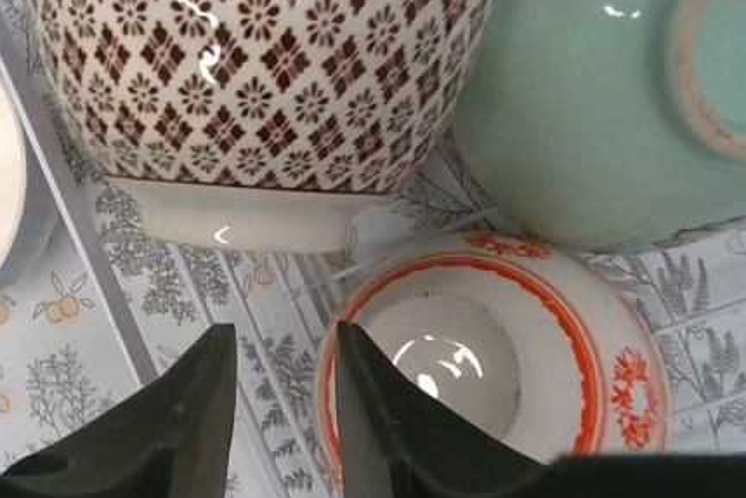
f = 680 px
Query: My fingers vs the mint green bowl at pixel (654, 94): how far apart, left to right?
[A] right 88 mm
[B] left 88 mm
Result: [A]
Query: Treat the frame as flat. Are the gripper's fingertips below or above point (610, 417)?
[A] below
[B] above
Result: [B]
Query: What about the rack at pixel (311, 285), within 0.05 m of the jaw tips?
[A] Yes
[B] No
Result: [B]
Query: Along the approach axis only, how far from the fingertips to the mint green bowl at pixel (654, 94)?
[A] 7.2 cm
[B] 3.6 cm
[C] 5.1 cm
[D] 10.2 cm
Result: [C]
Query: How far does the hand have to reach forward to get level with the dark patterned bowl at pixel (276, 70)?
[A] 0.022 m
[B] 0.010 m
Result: [A]
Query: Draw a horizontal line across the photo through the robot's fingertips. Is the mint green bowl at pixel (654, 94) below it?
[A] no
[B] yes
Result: [A]
